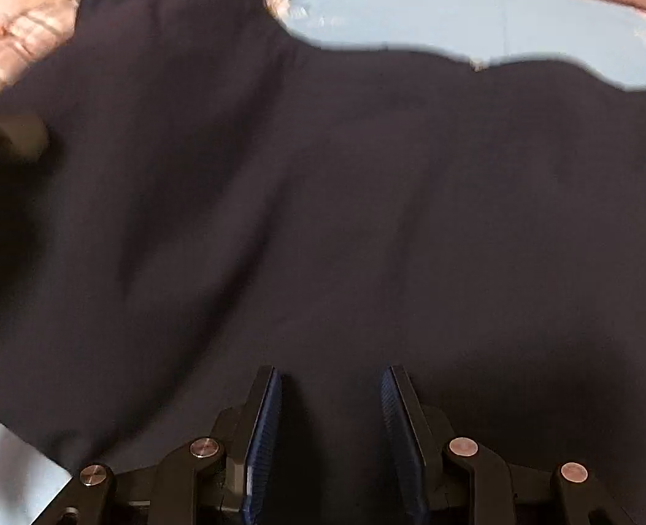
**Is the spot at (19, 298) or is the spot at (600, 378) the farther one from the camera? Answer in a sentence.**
Between the spot at (19, 298) and the spot at (600, 378), the greater distance from the camera belongs to the spot at (19, 298).

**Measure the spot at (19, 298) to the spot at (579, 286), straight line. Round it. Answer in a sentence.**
The spot at (579, 286) lies at a distance from the spot at (19, 298) of about 20cm.

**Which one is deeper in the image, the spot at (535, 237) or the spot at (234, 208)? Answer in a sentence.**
Between the spot at (234, 208) and the spot at (535, 237), the more distant from the lens is the spot at (234, 208).

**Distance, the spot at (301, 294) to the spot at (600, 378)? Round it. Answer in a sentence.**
The actual distance between the spot at (301, 294) and the spot at (600, 378) is close to 10cm.

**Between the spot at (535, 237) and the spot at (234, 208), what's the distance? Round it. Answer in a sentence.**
In the real scene, the spot at (535, 237) and the spot at (234, 208) are separated by 11cm, point to point.

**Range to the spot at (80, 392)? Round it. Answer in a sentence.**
From where the picture was taken, the spot at (80, 392) is about 11cm away.

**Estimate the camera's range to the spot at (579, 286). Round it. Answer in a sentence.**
From where the picture was taken, the spot at (579, 286) is about 11cm away.

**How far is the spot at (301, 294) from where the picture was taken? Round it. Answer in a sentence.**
The camera is separated from the spot at (301, 294) by 13cm.

